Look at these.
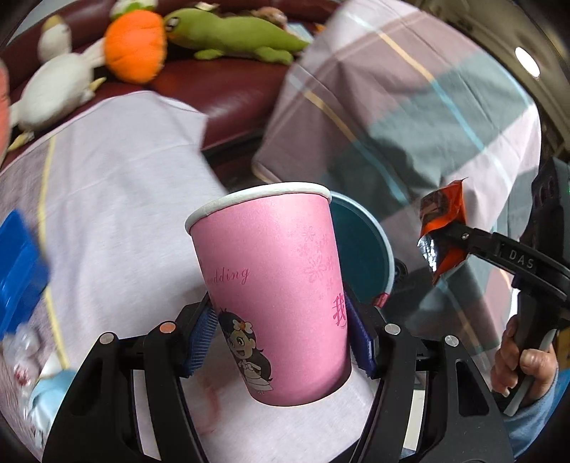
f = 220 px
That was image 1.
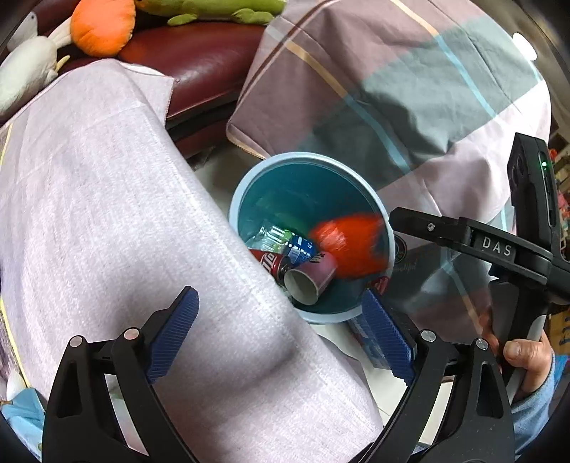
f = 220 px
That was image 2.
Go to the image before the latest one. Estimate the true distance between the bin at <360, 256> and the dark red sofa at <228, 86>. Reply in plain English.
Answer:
Straight-line distance, the bin at <360, 256> to the dark red sofa at <228, 86>: 0.589 metres.
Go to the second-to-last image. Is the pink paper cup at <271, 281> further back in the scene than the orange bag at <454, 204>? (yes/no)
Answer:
no
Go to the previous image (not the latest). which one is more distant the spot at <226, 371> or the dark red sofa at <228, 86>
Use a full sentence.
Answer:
Comparing the dark red sofa at <228, 86> and the spot at <226, 371>, the more distant object is the dark red sofa at <228, 86>.
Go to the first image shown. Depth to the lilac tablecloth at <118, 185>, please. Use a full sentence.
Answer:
Measured from the camera, the lilac tablecloth at <118, 185> is 0.226 metres away.
